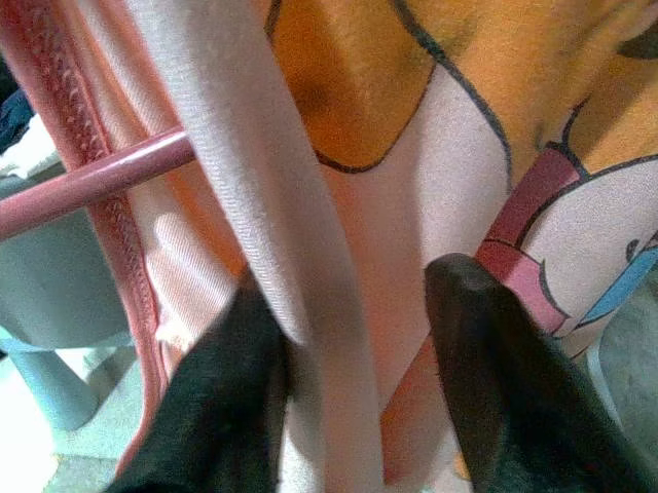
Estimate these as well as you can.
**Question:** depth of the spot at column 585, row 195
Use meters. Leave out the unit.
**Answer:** 0.118

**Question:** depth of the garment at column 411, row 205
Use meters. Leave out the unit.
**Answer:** 0.104

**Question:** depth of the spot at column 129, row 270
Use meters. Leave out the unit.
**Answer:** 0.112

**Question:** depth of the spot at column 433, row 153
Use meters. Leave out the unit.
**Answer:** 0.101

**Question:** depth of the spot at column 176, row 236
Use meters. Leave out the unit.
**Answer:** 0.090

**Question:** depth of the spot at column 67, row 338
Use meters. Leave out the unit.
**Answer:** 0.552

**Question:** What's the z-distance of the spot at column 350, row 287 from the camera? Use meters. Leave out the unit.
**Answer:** 0.082

